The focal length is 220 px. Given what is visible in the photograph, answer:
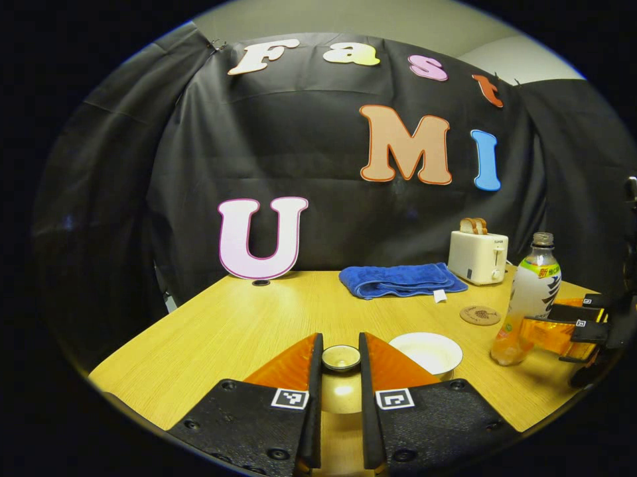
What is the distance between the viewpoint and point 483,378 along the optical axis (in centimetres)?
13.7

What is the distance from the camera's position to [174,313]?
1.172 ft

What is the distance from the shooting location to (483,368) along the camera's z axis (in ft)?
0.509

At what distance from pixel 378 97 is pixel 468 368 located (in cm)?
88.5

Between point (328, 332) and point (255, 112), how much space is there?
30.73 inches

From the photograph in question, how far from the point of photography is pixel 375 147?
2.038 ft

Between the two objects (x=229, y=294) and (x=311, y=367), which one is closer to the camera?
(x=311, y=367)

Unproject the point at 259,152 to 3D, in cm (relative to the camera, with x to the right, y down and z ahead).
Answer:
(-20.3, -32.6, 64.3)

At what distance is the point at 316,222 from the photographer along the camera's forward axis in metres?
0.694

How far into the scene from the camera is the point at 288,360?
0.102m

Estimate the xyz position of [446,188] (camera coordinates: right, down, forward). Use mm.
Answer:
(458, -212, 647)

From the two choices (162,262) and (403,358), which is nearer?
(403,358)

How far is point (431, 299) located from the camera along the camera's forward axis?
0.426m

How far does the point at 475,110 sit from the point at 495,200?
47.4 cm

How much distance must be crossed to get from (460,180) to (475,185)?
0.082 m

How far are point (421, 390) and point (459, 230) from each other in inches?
30.96

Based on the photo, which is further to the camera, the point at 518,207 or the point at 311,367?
the point at 518,207

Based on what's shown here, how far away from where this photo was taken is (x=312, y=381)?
7.9cm

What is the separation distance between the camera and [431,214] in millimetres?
669

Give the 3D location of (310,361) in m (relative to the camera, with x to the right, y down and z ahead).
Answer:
(-0.006, 0.078, 0.101)

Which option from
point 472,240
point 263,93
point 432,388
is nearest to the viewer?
point 432,388

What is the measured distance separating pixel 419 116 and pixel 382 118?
6.00 inches

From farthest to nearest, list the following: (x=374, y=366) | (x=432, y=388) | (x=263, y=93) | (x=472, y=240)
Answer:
(x=263, y=93), (x=472, y=240), (x=374, y=366), (x=432, y=388)
